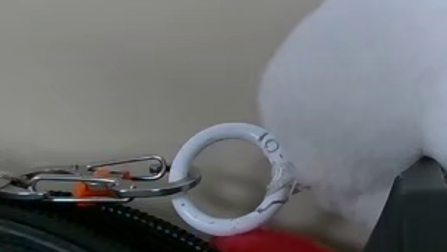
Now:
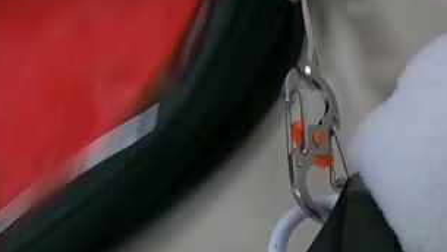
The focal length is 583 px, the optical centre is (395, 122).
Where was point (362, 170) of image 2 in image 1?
moved
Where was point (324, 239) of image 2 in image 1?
on the gripper
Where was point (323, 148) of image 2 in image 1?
moved
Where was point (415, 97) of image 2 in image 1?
moved
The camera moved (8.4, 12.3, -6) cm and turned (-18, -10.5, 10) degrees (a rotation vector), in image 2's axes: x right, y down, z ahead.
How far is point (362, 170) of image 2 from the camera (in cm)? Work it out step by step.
Match in image 1: it moved, so can't triangulate
Depth ≈ 7.7 cm
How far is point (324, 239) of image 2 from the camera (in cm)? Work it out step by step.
Match in image 1: it moves with the camera, so can't triangulate
Depth ≈ 7.2 cm
